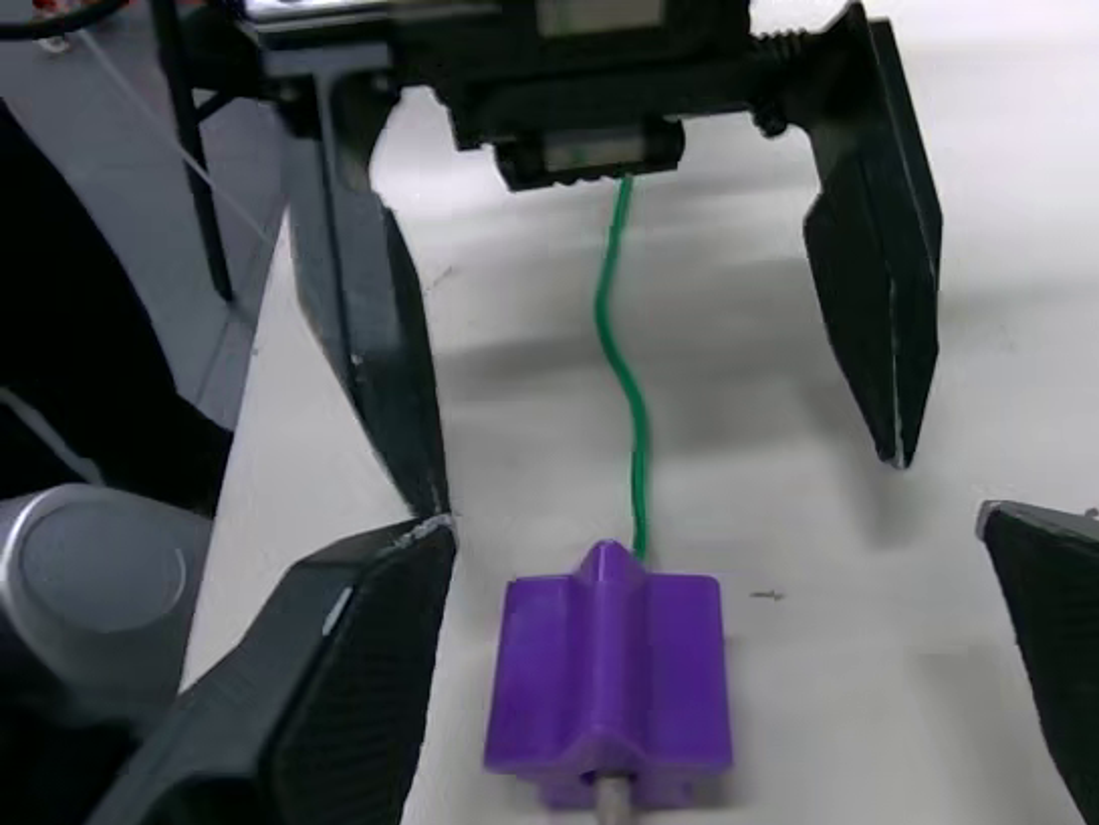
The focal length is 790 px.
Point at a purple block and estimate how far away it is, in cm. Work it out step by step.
Position in the image: (612, 664)
Edges: (607, 541), (607, 771)
Size in pixels = 771 − 541 = 230 px
Real size ≈ 3.2 cm
Distance from the camera = focal length × real size / size in pixels = 790 × 3.2 / 230 = 11.0 cm
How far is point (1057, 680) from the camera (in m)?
0.085
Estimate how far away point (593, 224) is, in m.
0.206
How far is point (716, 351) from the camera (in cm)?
17.9
